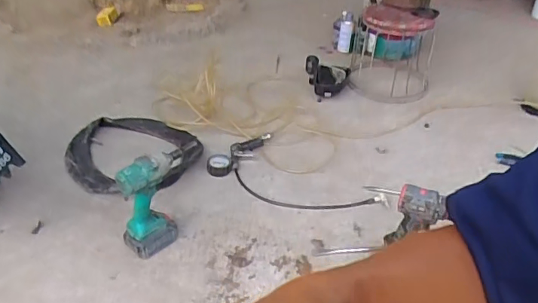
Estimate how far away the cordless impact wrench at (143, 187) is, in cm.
110.7
